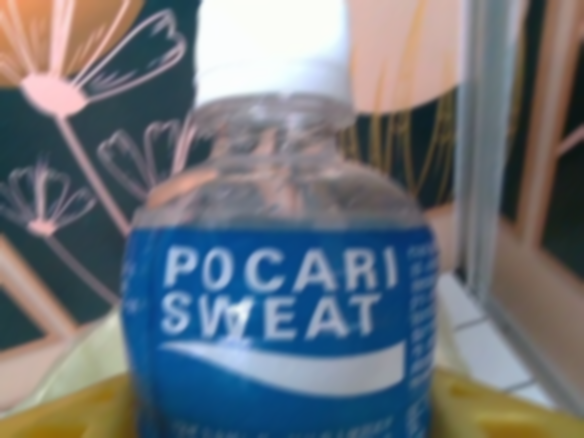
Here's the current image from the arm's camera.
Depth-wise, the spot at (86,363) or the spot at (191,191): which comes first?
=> The spot at (191,191).
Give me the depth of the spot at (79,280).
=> Approx. 53.6 centimeters.
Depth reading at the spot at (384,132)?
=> Approx. 52.9 centimeters.
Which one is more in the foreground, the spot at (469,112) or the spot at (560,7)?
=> The spot at (560,7).
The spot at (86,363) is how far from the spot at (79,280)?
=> Approx. 27.5 centimeters.
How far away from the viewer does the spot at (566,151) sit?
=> Approx. 44.4 centimeters.
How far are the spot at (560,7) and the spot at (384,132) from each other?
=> Approx. 19.9 centimeters.
